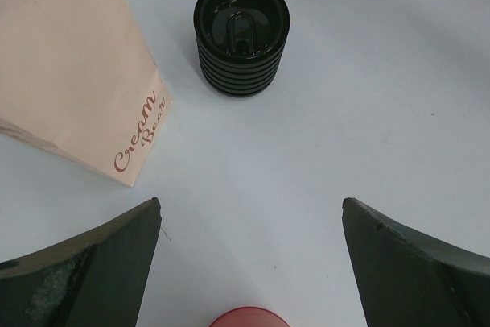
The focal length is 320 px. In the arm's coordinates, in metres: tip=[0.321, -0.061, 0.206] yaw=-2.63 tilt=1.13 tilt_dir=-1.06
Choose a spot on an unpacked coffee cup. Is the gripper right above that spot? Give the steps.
Unpacked coffee cup: at (240, 35)
Spot straight below the gripper: (253, 231)
Offset right in the picture ~ -0.010 m
Offset up in the picture ~ 0.181 m
Picture right, in the arm's axes = (cos(yaw), sin(yaw)) = (cos(-2.63), sin(-2.63)) = (-0.872, -0.490)
Picture up, in the arm's axes = (-sin(yaw), cos(yaw)) = (0.490, -0.872)
Move = offset right * picture right + offset up * picture up = -0.010 * (-0.872, -0.490) + 0.181 * (0.490, -0.872) = (0.097, -0.153) m
Goal = tip + move = (0.321, -0.061) + (0.097, -0.153) = (0.418, -0.214) m
Length of the move = sqrt(0.097**2 + (-0.153)**2) = 0.181 m
Lined up (within 0.02 m)? 0.181 >= 0.02, so no
